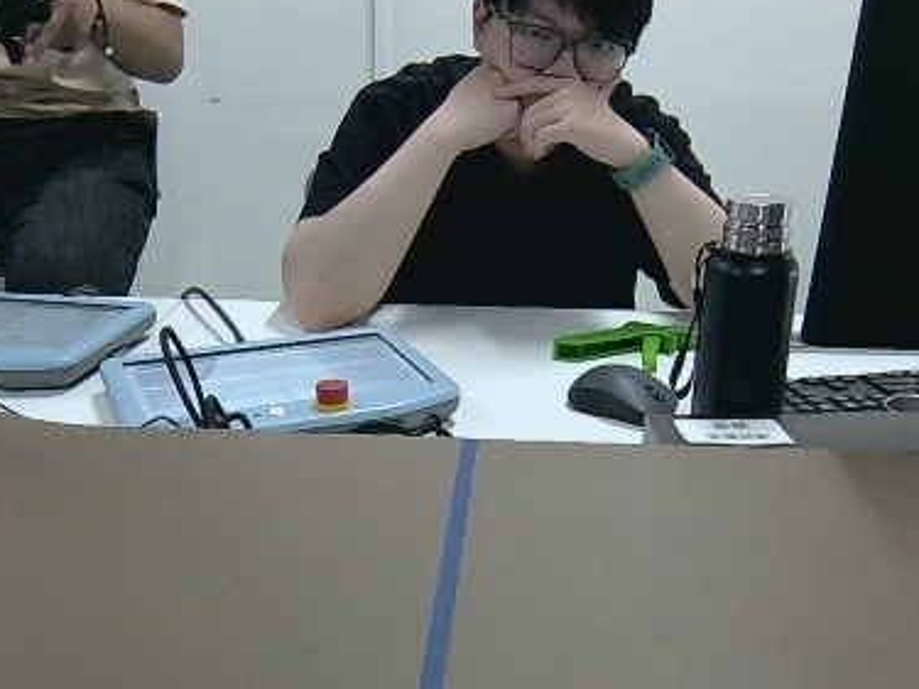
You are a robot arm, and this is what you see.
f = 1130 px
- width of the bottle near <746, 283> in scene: 0.071 metres
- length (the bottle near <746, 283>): 0.167 metres
